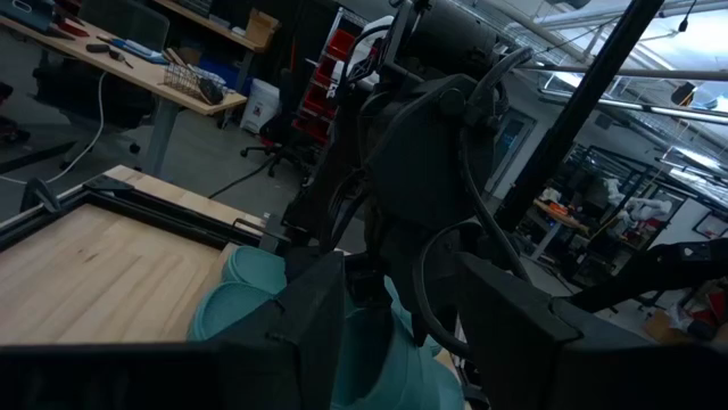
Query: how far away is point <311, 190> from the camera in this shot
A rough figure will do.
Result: 63 centimetres.
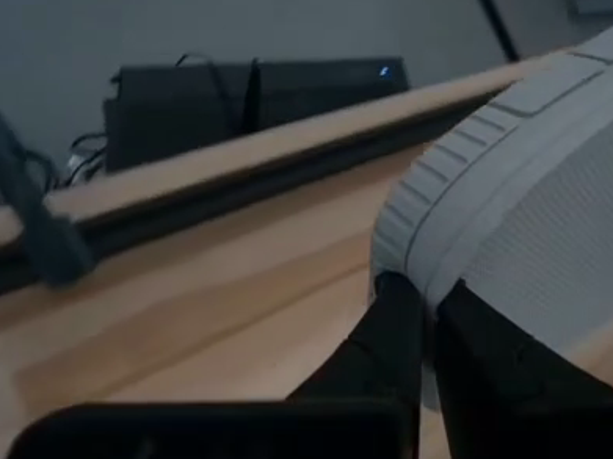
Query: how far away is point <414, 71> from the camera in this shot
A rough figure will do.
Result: 150 centimetres.
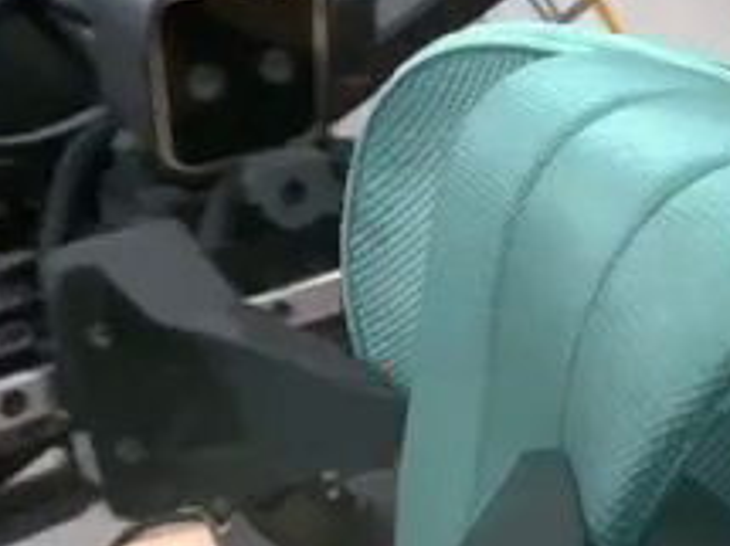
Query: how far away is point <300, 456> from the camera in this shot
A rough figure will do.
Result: 20 centimetres.
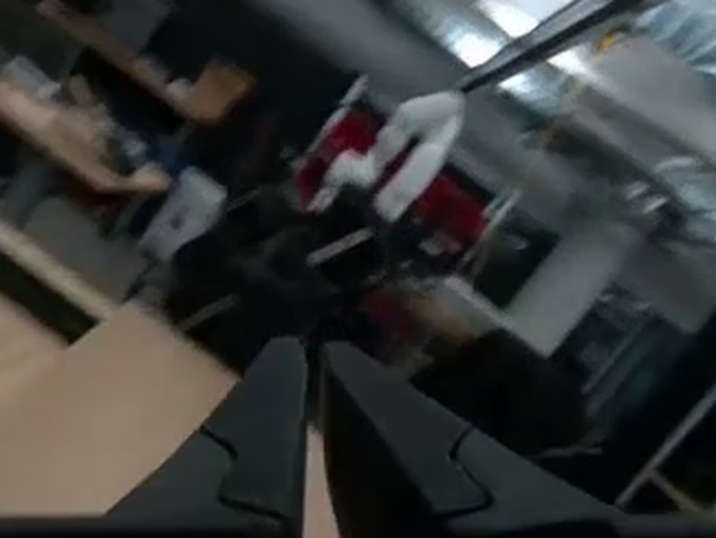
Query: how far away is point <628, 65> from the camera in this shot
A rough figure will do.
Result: 456 centimetres.
